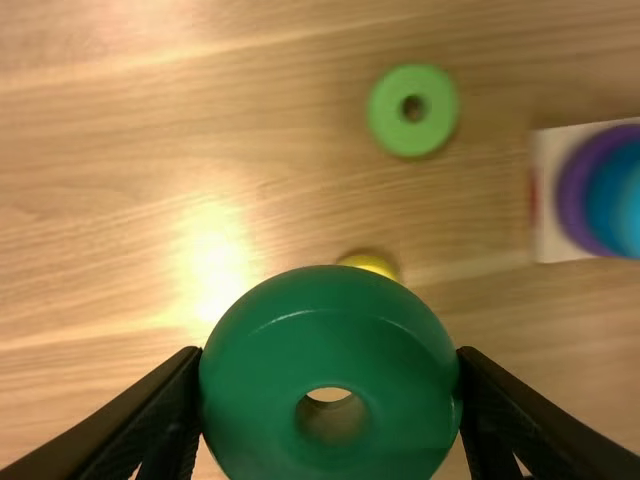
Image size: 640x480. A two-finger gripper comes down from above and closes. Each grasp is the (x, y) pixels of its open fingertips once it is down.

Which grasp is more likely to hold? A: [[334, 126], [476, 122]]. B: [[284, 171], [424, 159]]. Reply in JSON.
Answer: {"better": "A", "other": "finger_hits_object"}

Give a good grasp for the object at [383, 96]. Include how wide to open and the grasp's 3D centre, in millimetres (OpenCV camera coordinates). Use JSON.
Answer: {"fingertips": [[391, 52], [419, 170]], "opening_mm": 72, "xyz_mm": [50, -76, 238]}

